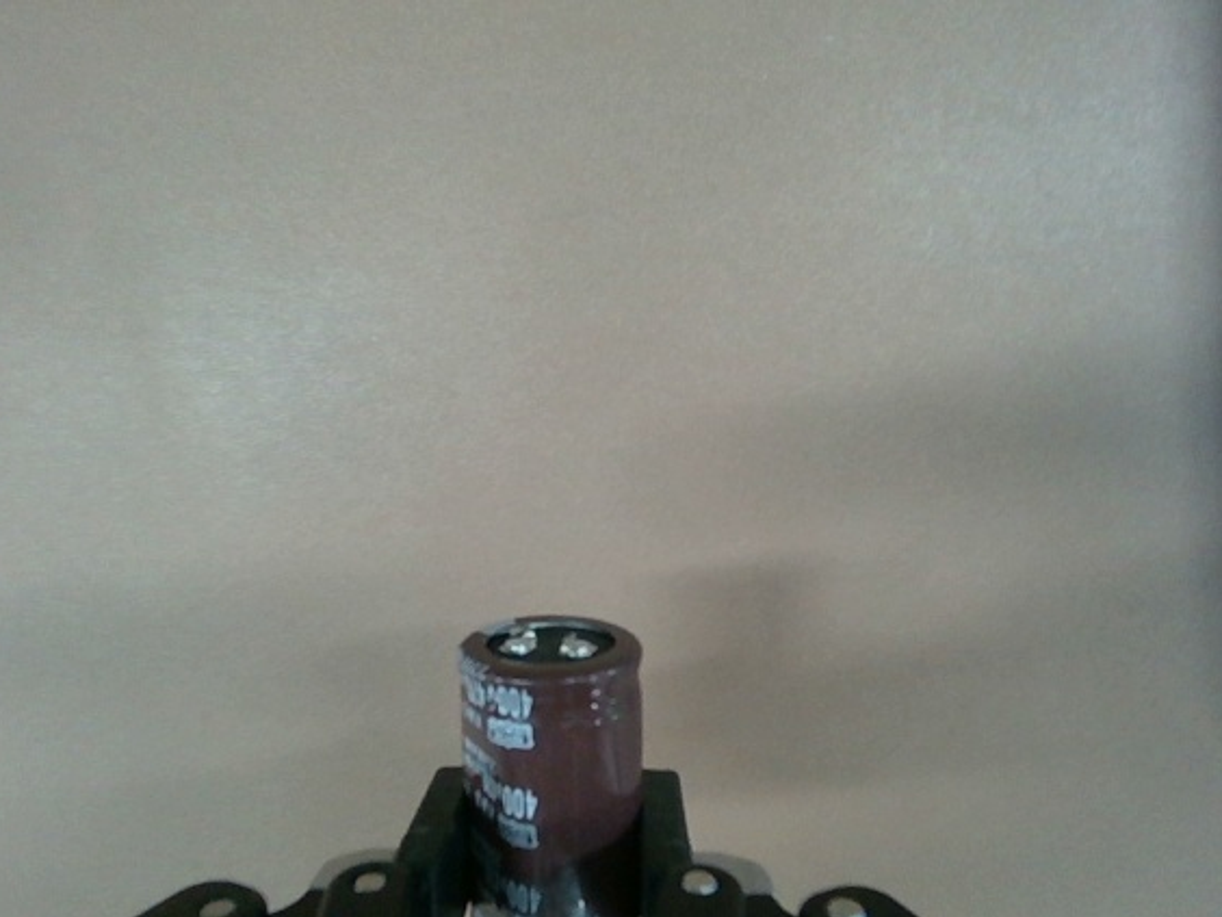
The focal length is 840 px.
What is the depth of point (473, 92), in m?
0.208
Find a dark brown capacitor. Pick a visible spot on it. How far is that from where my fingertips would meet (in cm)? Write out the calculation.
Where the fingertips would meet: at (554, 847), depth ≈ 16.4 cm
Dark brown capacitor: at (549, 681), depth ≈ 13.1 cm
Ahead = object depth - fingertip depth = 13.1 - 16.4 = -3.3 cm
Right of the fingertips ≈ 0.1 cm
Down from the fingertips ≈ -3.8 cm
Total distance = sqrt(ahead^2 + right^2 + down^2) = sqrt((-3.3)^2 + 0.1^2 + (-3.8)^2) = 5.0 cm
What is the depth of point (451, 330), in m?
0.217
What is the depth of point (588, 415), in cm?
21.9
